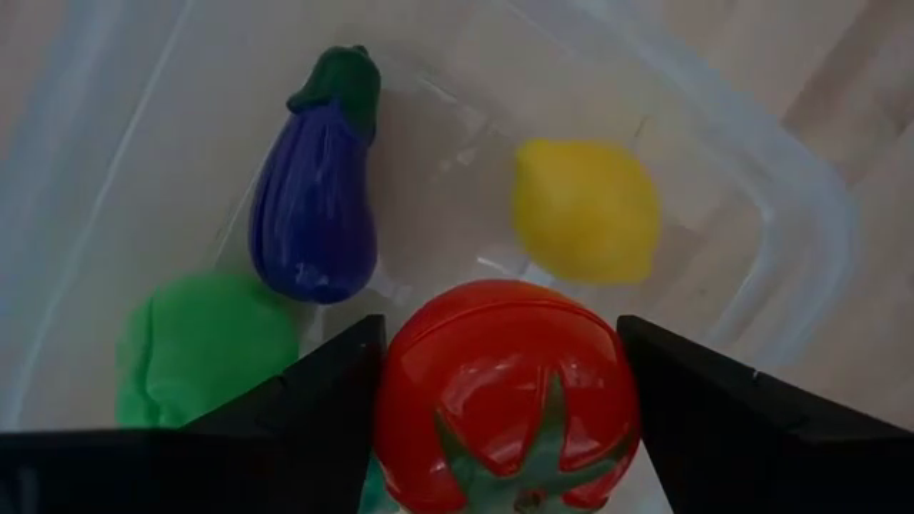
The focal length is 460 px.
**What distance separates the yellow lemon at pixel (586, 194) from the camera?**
130mm

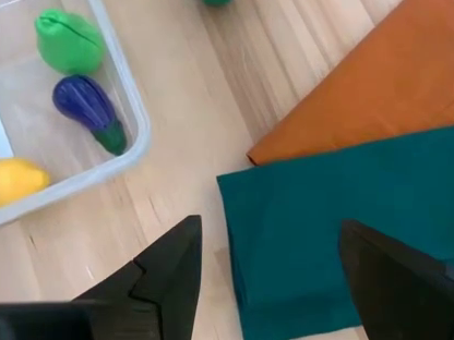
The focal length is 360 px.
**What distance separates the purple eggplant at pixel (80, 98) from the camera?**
271mm

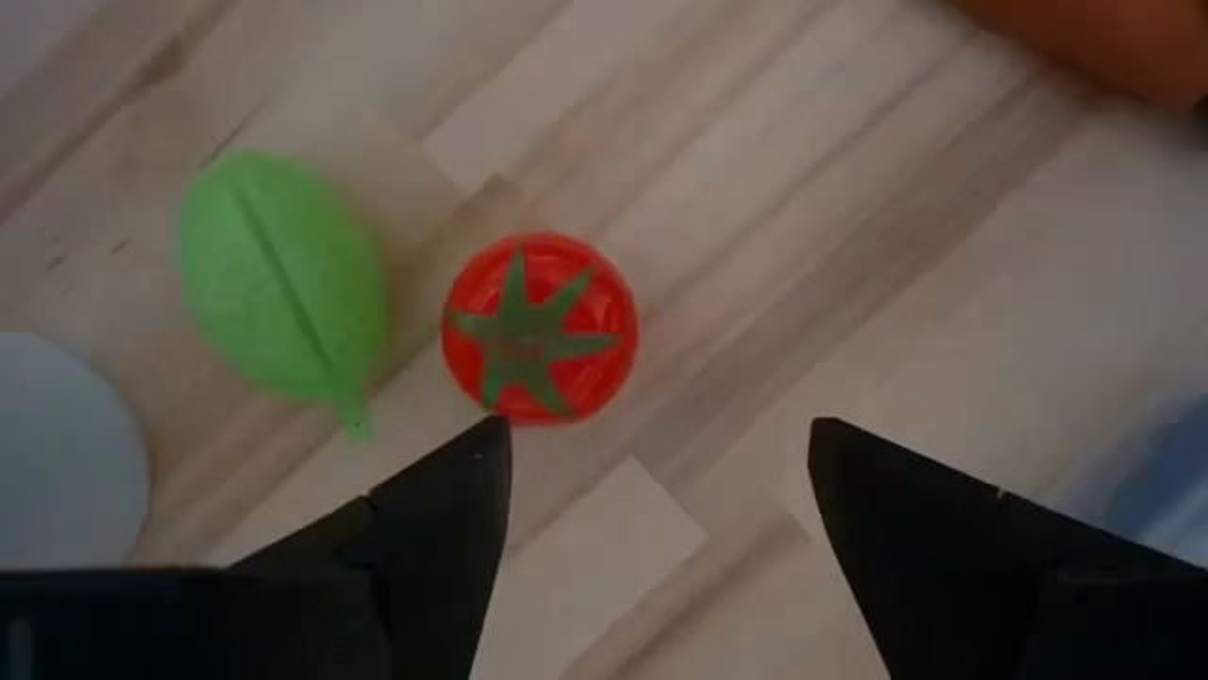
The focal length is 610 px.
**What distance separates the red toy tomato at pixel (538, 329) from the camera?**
154mm

